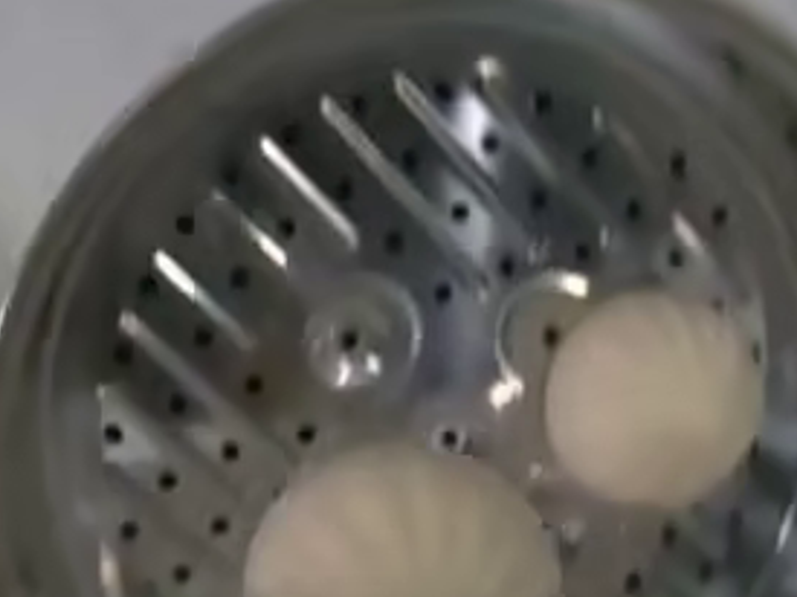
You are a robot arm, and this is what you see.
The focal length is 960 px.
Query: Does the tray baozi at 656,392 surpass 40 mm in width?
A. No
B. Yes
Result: B
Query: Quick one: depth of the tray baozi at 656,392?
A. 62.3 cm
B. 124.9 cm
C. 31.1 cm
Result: C
